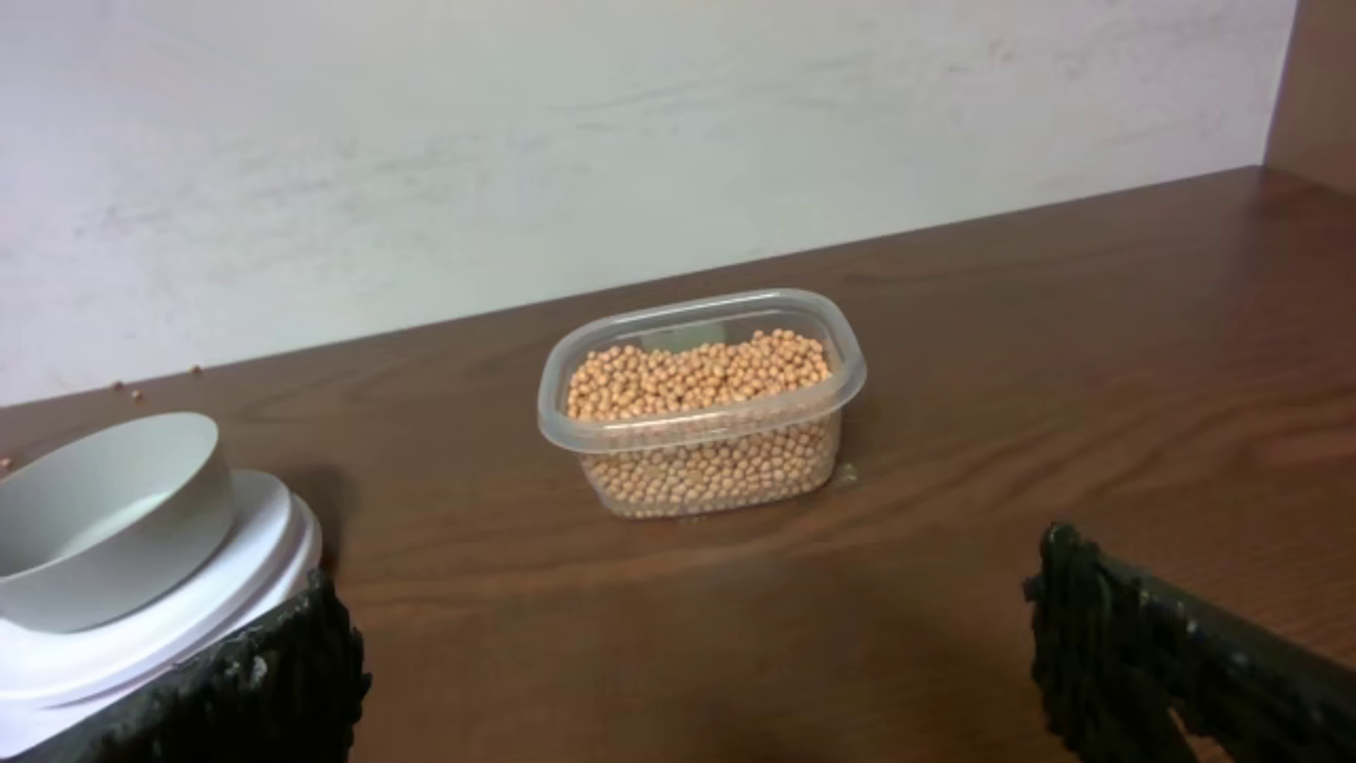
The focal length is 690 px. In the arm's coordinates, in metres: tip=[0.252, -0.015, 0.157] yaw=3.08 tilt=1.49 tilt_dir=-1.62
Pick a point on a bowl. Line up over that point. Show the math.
Bowl: pixel (73, 579)
Going straight down, the gripper lands: below the image
Error right in the image ≈ -0.265 m
Error up in the image ≈ 0.137 m
Image right, in the arm's axes = (cos(yaw), sin(yaw)) = (cos(3.08), sin(3.08)) = (-0.998, 0.062)
Image up, in the arm's axes = (-sin(yaw), cos(yaw)) = (-0.062, -0.998)
Move = error right · image right + error up · image up = -0.265 · (-0.998, 0.062) + 0.137 · (-0.062, -0.998) = (0.256, -0.153) m
New position = tip + move = (0.252, -0.015) + (0.256, -0.153) = (0.508, -0.168) m
Distance to move = √(0.256² + (-0.153)²) = 0.298 m
Lined up before the move (within 0.02 m)? 0.298 ≥ 0.02, so no
